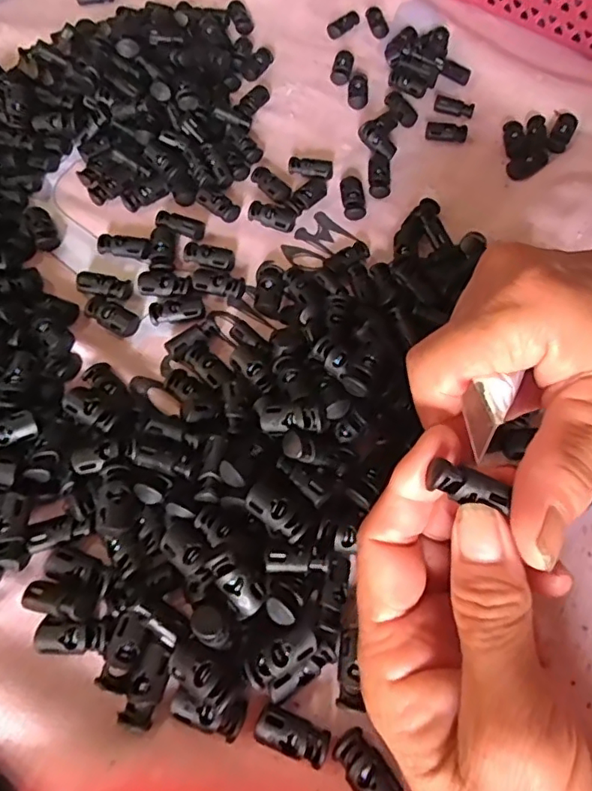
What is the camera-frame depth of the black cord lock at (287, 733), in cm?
20.2
